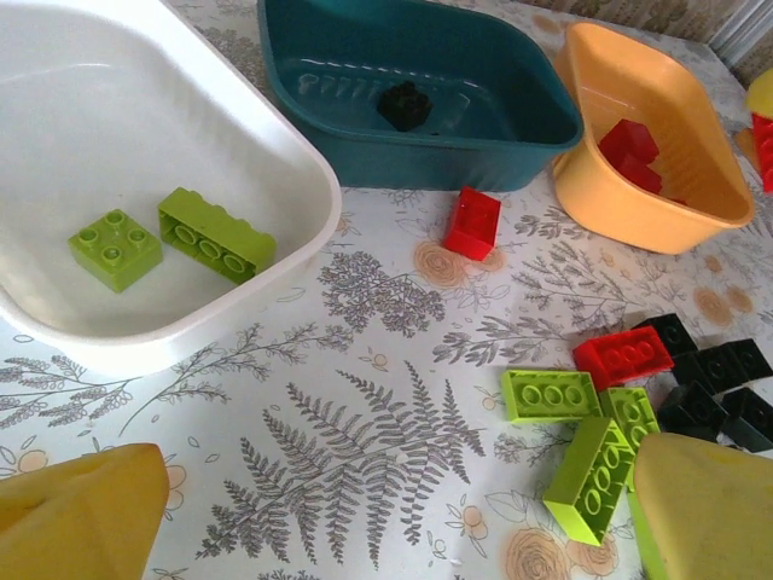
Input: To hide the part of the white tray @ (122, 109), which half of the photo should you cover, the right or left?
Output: left
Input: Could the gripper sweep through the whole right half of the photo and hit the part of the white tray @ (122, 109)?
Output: no
